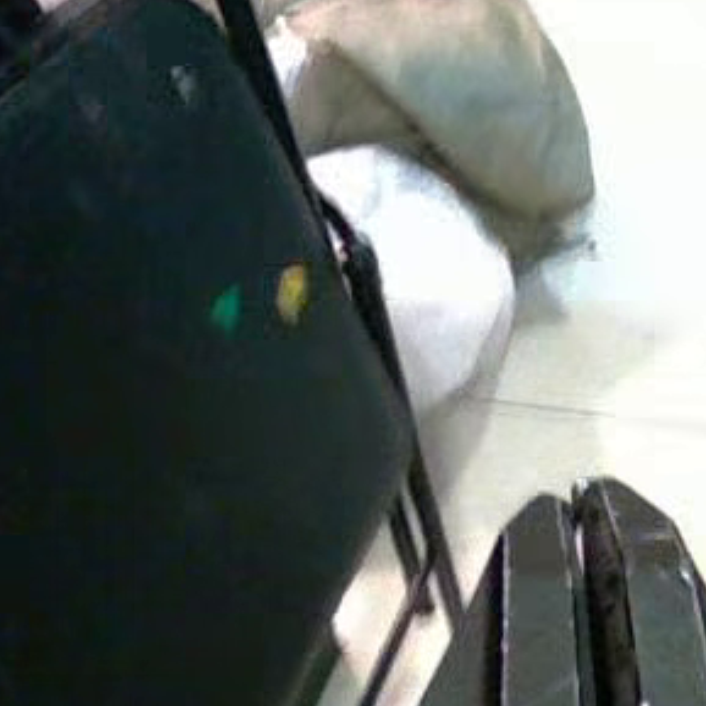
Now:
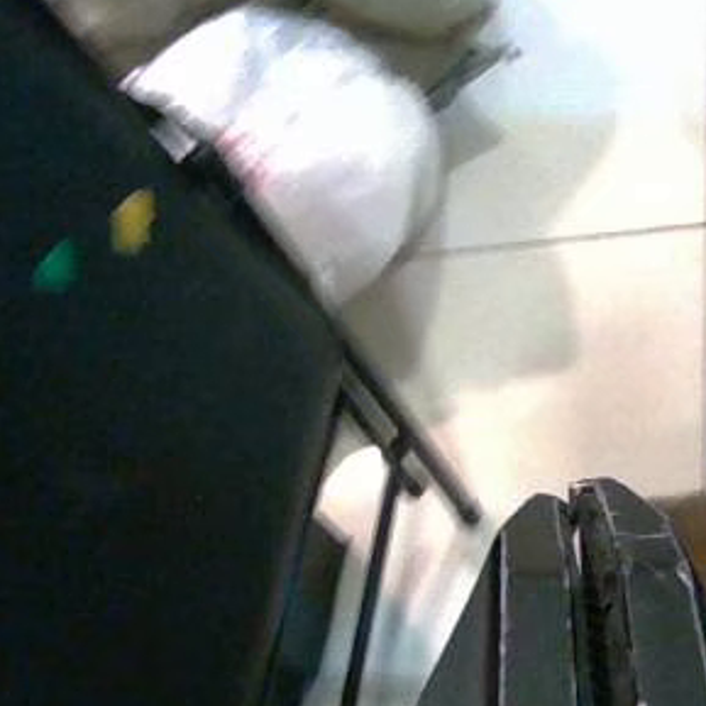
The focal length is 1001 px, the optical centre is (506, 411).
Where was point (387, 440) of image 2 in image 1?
[419, 554]
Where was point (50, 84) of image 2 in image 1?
[262, 162]
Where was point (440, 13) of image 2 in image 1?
[541, 194]
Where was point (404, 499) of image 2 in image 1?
[416, 618]
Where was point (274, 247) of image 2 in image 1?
[382, 347]
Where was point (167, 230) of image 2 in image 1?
[314, 306]
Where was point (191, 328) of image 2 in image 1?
[305, 394]
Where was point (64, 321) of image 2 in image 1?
[217, 355]
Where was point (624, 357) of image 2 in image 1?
hidden
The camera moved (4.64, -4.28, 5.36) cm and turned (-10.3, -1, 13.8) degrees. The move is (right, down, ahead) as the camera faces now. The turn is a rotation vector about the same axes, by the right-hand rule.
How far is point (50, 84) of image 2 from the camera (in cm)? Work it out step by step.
Match in image 1: (262, 162)
Lens distortion: small
Without the rotation = (262, 162) rotated by (10.3, 1, -13.8) degrees = (189, 32)
Parallax in x = 189 - 50 = 139 px
Pixels from centre = 189 - 506 = -317 px
Depth = (focal length * move right - pixels from centre * move ahead) / parallax = (1001 * 4.64 - (-317) * 5.36) / 139 = (4644.64 - (-1699.12)) / 139 = 6343.76 / 139 = 45.6 cm
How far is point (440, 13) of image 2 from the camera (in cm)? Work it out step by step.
Match in image 1: (541, 194)
Lens distortion: small
Without the rotation = (541, 194) rotated by (10.3, 1, -13.8) degrees = (483, -7)
Parallax in x = 483 - 440 = 43 px
Pixels from centre = 483 - 506 = -23 px
Depth = (focal length * move right - pixels from centre * move ahead) / parallax = (1001 * 4.64 - (-23) * 5.36) / 43 = (4644.64 - (-123.28)) / 43 = 4767.92 / 43 = 110.9 cm
